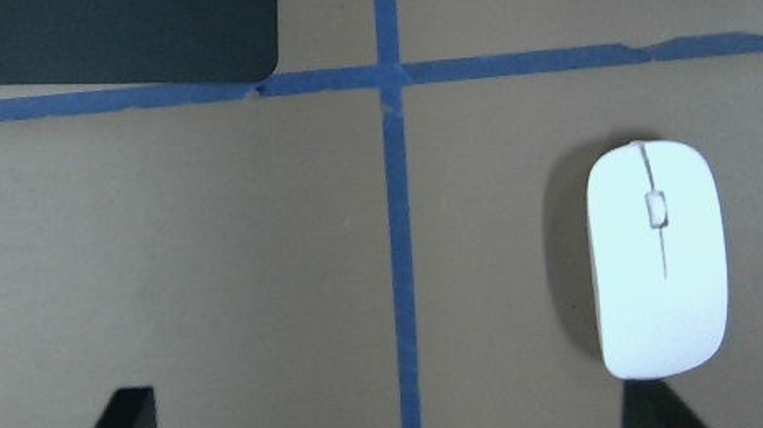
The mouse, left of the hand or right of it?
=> Right.
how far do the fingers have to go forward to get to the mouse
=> 16.7cm or so.
